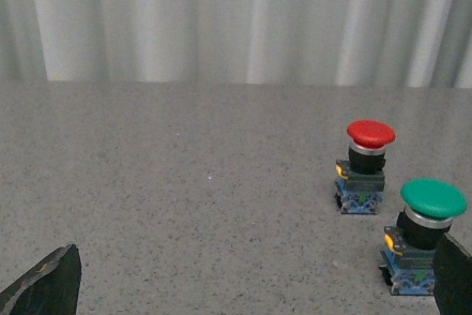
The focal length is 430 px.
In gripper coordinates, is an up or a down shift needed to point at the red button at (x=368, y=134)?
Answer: down
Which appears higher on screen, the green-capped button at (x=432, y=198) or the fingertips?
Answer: the green-capped button at (x=432, y=198)
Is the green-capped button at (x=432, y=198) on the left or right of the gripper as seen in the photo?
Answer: right
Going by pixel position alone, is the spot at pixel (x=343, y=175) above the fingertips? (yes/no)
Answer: yes
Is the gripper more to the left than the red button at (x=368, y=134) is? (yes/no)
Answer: yes
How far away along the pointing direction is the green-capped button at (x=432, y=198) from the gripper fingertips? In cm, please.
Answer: approx. 14.1 cm
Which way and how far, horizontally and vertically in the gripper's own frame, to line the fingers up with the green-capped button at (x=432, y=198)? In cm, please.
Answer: right by 13.0 cm and down by 8.1 cm
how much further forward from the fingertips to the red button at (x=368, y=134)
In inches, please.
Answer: approx. 9.1 in
